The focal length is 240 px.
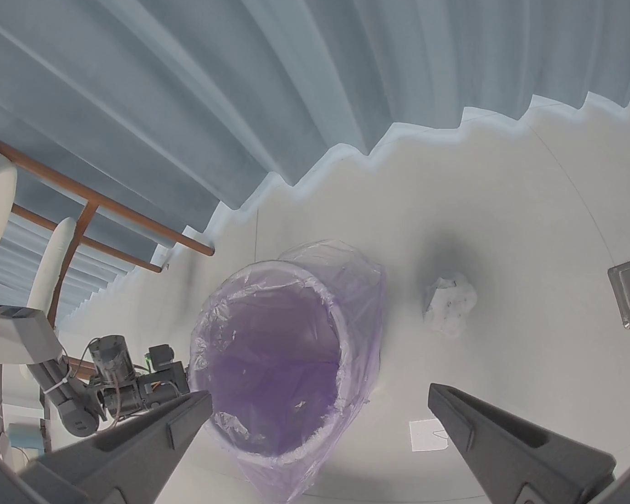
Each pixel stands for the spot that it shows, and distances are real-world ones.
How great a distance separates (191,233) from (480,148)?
886mm

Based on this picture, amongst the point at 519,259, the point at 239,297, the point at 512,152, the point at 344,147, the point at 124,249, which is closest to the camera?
the point at 239,297

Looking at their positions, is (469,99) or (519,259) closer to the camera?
(519,259)

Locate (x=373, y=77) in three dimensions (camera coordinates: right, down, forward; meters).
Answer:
(0.124, -0.386, 0.450)

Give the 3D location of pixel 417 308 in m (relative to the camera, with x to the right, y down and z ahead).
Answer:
(0.185, 0.100, 0.394)

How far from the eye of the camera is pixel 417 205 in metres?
0.48

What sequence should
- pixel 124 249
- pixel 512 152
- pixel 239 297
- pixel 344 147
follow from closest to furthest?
pixel 239 297
pixel 512 152
pixel 344 147
pixel 124 249

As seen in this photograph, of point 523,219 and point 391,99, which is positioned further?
point 391,99

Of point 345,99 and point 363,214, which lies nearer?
point 345,99

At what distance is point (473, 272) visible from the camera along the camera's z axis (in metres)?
0.37

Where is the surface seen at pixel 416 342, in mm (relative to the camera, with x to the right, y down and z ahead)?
(177, 155, 369)

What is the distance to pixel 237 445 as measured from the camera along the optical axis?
7.84 inches

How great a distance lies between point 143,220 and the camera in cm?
54.4

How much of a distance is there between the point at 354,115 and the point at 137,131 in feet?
1.55

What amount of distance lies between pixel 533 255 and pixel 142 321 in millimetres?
1228

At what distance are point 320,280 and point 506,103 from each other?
60.5 cm

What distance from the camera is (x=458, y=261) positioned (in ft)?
1.29

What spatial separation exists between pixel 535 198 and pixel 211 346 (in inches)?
25.22

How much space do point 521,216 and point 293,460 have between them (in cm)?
54.3

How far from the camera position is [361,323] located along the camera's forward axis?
0.22 meters

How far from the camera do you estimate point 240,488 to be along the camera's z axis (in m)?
0.37

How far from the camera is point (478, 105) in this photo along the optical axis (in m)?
0.47

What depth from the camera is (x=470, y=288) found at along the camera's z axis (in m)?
0.34
